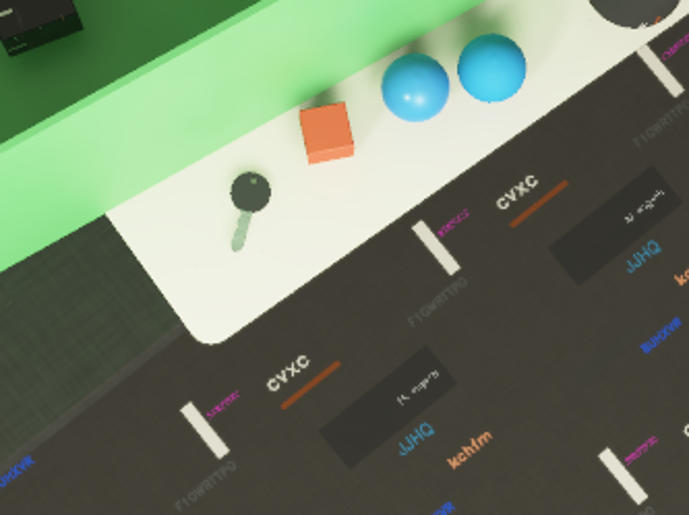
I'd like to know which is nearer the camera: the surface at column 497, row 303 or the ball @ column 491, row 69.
ball @ column 491, row 69

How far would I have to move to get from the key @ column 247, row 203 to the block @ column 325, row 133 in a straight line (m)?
0.06

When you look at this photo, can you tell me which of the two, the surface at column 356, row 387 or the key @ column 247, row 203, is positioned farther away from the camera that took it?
surface at column 356, row 387

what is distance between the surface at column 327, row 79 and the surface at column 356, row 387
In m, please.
0.93

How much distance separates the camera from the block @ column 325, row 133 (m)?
1.22

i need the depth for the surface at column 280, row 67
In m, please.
1.15

